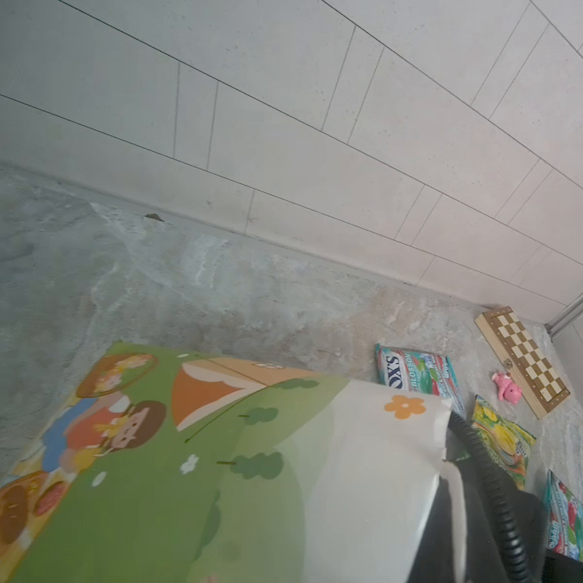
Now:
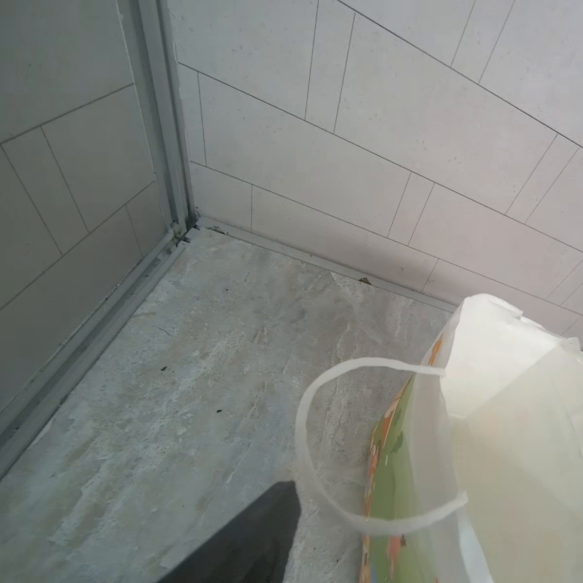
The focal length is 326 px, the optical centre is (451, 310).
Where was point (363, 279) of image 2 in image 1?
[151, 215]
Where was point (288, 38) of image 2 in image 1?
out of view
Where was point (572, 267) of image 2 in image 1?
[413, 200]
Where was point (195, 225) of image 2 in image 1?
out of view
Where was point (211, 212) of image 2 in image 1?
out of view
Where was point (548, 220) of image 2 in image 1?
[373, 140]
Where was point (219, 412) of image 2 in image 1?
out of view
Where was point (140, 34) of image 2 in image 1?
out of view
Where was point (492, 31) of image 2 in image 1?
out of view
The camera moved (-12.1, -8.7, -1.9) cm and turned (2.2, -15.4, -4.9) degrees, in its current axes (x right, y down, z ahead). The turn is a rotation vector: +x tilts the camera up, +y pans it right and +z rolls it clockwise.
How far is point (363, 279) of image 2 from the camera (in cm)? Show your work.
Match in image 1: (151, 215)
Lens distortion: small
Without the rotation = (151, 215) rotated by (-2.2, 15.4, 4.9) degrees = (292, 226)
Parallax in x = 292 - 363 = -71 px
Pixels from centre = 292 - 451 = -159 px
Depth = (focal length · move right - pixels from centre · move ahead) / parallax = (326 · (-12.1) - (-159) · (-1.9)) / (-71) = (-3944.6 - 302.1) / (-71) = -4246.7 / (-71) = 59.8 cm
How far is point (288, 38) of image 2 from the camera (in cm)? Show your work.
Match in image 1: out of view, so can't triangulate
Estimated depth ≈ 36.4 cm
